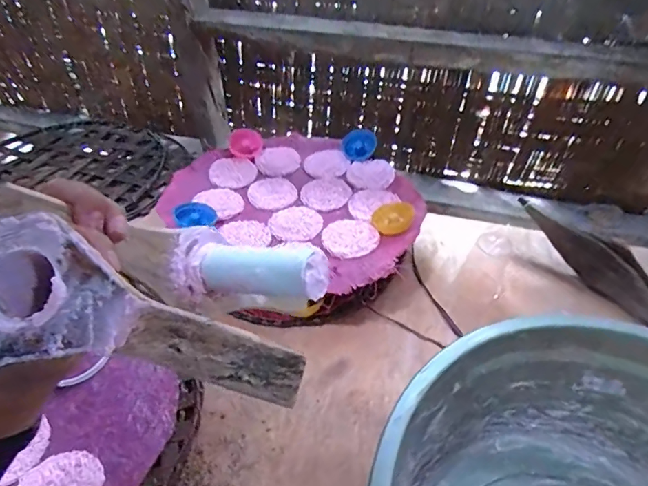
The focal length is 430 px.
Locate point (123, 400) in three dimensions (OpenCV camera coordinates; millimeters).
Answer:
(-228, 179, 478)

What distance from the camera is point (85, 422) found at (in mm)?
458

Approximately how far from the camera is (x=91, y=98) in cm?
94.6

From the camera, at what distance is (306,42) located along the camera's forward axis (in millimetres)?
756

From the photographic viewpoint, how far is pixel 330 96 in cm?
85.3

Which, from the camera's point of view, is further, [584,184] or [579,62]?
[584,184]

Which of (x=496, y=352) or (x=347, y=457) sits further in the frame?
(x=347, y=457)

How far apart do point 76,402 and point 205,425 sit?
14.8 cm

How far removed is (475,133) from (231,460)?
66.5 centimetres

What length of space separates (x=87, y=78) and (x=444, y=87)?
0.755 meters

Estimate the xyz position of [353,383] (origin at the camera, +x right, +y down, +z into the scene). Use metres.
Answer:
(0.037, 0.177, 0.541)

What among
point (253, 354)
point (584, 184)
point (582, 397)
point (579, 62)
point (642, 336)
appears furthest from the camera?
point (584, 184)

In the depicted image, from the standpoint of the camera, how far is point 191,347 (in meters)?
0.194

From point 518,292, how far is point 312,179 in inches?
14.36

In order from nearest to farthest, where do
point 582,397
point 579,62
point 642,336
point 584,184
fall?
1. point 642,336
2. point 582,397
3. point 579,62
4. point 584,184

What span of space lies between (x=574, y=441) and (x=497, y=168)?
49.8 cm

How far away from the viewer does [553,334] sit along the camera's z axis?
417 mm

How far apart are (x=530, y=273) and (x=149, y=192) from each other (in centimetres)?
66.5

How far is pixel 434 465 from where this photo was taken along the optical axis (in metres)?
0.471

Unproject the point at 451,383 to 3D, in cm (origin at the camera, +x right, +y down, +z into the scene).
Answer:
(11.6, 12.9, 39.9)

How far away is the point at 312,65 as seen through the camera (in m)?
0.802

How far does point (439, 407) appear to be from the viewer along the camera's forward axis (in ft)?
1.323

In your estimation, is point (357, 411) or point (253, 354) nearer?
point (253, 354)
